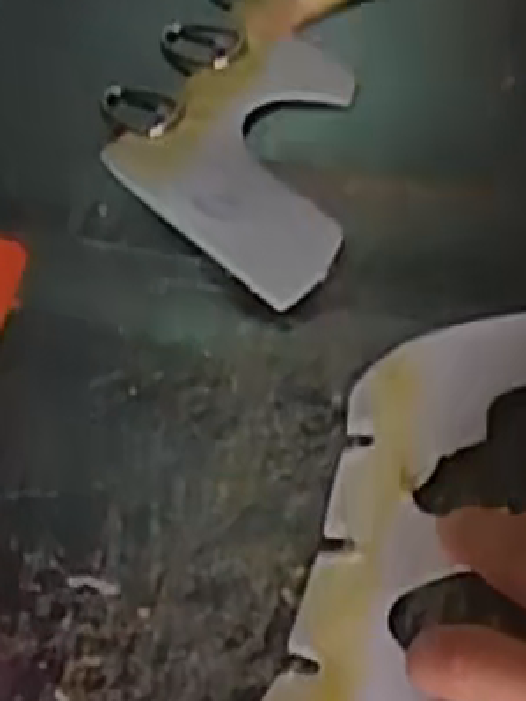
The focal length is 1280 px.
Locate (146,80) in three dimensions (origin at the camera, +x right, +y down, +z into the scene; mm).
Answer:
(-39, -93, 462)

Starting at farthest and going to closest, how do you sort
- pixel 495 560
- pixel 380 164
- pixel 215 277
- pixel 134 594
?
pixel 380 164 → pixel 215 277 → pixel 134 594 → pixel 495 560

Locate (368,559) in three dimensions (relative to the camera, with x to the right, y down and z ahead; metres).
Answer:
(0.028, 0.057, 0.344)

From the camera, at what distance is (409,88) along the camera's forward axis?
1.443 feet

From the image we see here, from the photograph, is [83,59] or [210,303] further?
[83,59]

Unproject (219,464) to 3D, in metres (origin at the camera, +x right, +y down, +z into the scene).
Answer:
(-0.013, 0.033, 0.372)

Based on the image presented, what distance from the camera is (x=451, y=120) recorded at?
45.4cm

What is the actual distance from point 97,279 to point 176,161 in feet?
0.151

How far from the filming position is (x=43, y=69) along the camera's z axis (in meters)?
0.499

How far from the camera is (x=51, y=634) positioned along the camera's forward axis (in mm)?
348

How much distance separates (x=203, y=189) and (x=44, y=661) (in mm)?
156

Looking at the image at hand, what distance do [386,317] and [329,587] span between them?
90mm

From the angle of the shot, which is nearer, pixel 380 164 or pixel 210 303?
pixel 210 303

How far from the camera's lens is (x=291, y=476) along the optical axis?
0.367 metres

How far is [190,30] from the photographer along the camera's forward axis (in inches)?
18.30

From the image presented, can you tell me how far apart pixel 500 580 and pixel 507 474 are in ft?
0.172

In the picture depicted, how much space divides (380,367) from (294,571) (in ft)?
0.211

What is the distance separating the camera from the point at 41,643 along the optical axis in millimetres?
347

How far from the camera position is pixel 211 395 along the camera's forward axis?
1.256 feet

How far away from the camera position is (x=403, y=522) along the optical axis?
1.139 ft

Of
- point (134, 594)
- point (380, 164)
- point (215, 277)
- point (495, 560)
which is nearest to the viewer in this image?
point (495, 560)

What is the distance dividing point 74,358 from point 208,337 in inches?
1.61

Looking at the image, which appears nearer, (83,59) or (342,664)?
(342,664)
